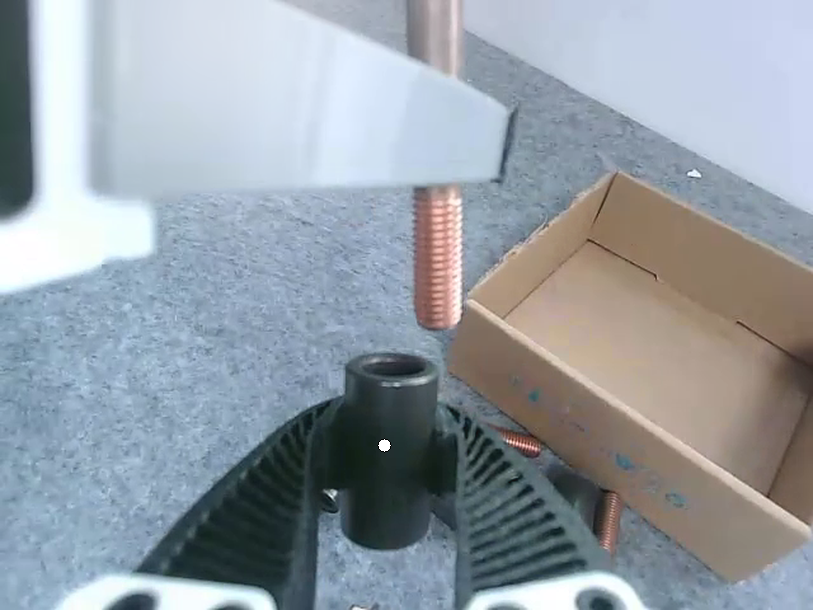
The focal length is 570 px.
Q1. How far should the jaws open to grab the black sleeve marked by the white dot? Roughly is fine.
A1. 2 centimeters

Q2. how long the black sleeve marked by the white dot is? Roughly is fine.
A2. 4 centimeters

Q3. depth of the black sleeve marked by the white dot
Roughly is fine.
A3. 11 centimeters

